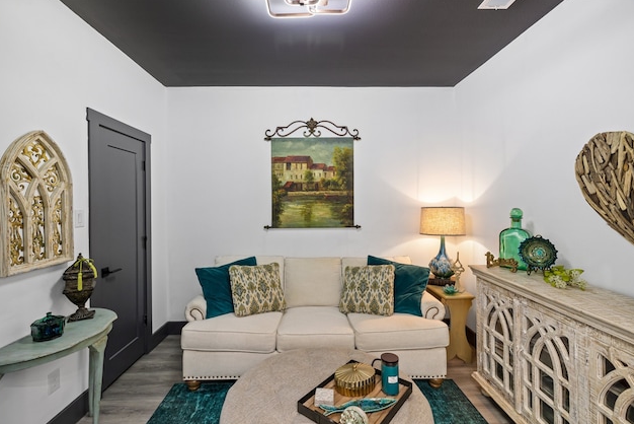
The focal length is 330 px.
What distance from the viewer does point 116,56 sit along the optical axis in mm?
2730

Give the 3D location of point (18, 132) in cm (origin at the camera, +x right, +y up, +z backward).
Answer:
(-165, 44, -182)

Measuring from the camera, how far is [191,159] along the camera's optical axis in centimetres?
365

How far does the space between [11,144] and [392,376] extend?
234cm

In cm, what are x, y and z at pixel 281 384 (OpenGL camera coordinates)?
(-20, -94, -181)

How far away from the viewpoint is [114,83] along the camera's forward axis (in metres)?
2.71

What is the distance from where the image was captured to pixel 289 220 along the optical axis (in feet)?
12.0

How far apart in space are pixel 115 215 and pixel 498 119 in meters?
3.40

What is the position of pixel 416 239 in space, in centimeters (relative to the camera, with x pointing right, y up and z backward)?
(112, -31, -373)

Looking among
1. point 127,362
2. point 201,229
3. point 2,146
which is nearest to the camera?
point 2,146

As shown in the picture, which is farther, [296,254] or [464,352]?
[296,254]

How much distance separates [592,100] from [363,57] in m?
1.70

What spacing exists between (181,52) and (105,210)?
1.44 metres

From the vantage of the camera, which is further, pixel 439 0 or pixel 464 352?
pixel 464 352

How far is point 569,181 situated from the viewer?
2141mm

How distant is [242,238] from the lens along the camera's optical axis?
3.67m

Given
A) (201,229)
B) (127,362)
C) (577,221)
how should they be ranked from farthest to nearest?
1. (201,229)
2. (127,362)
3. (577,221)

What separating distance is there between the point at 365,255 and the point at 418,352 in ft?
4.22

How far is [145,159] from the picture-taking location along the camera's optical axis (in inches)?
126

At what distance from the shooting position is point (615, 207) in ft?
5.64

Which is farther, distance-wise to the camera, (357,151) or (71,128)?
(357,151)

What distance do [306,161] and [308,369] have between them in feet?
7.41

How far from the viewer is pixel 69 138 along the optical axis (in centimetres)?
221
